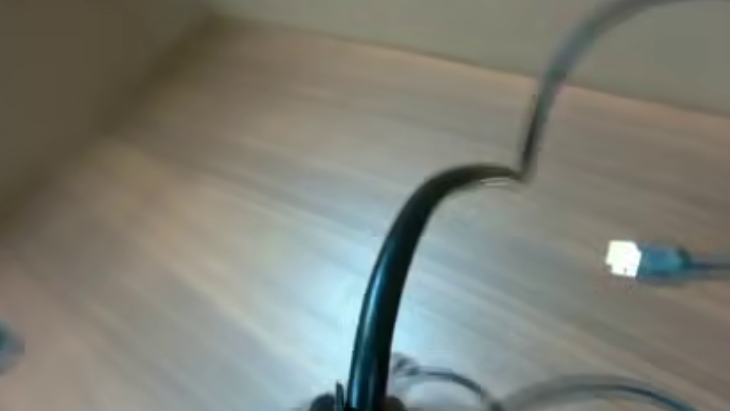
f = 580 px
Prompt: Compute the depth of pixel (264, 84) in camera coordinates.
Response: approximately 31.5 in

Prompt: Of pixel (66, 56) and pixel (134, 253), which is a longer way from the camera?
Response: pixel (66, 56)

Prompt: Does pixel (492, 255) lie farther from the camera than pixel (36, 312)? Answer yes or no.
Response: no

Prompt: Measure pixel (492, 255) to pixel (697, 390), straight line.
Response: approximately 7.1 in

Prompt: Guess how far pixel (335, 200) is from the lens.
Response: approximately 24.1 in

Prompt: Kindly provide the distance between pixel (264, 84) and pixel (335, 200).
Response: approximately 10.7 in

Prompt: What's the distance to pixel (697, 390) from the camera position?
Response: approximately 14.8 in

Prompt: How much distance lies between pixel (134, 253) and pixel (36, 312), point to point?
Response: approximately 5.8 in

